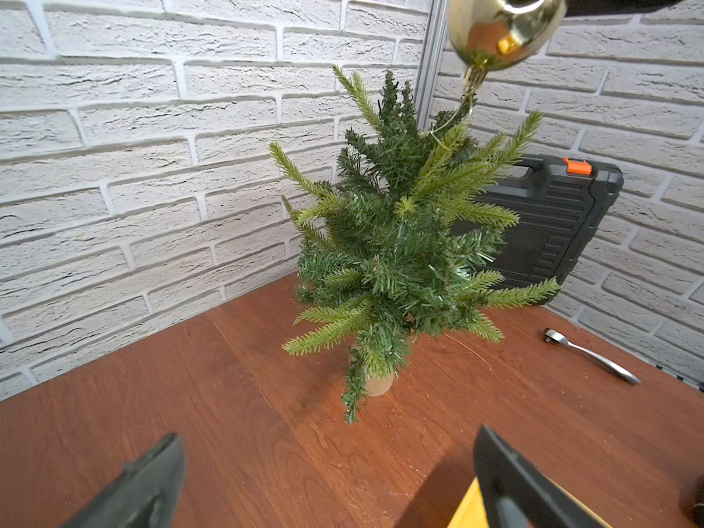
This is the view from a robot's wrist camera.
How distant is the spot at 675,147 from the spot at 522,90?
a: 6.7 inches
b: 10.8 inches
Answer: b
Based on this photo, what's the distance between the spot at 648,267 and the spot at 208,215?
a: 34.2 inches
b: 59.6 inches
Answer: a
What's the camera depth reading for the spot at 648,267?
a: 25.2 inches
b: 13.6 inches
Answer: a
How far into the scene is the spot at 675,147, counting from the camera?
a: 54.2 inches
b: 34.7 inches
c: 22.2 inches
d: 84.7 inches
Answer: c
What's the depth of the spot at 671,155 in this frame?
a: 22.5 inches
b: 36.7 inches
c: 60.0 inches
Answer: a
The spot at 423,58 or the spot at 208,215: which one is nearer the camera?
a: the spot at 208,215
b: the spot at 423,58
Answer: a
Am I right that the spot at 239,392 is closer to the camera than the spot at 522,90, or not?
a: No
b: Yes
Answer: b
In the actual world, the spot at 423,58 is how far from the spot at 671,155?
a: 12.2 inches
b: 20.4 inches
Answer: b
